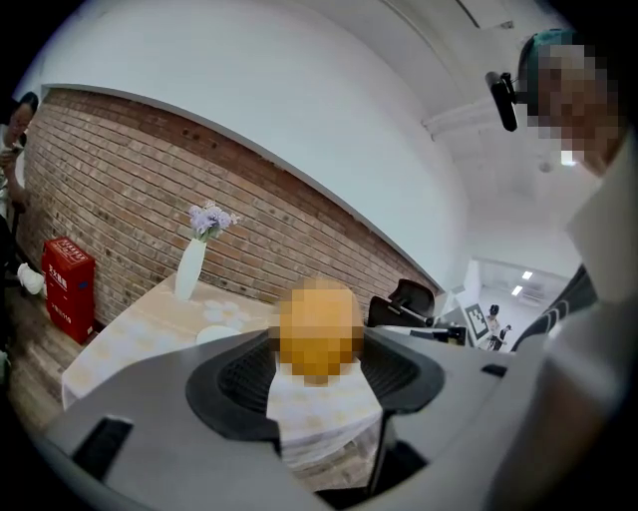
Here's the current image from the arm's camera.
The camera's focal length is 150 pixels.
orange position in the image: column 319, row 329
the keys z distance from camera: not found
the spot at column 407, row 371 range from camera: 0.050 m
